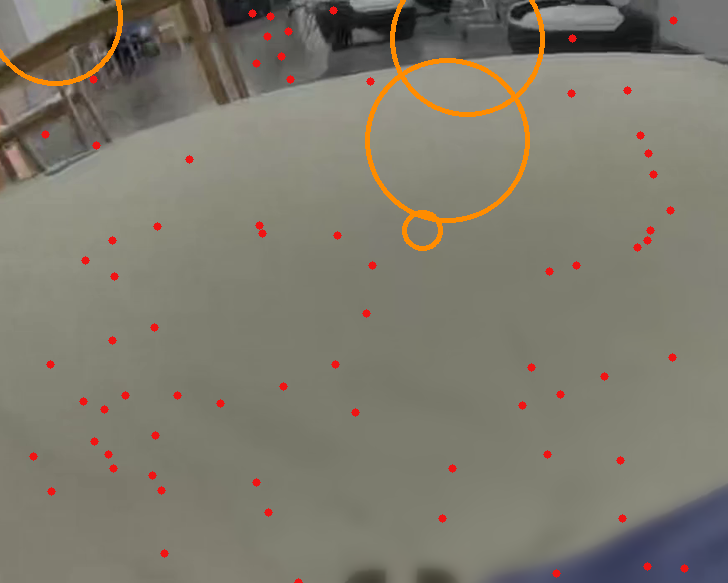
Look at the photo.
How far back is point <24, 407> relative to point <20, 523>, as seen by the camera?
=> 0.076 m
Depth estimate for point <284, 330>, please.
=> 0.284 m
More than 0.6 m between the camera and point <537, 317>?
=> no
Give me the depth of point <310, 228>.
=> 0.374 m
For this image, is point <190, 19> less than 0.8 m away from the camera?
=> no
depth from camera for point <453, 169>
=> 0.414 m
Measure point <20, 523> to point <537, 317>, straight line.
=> 0.319 m
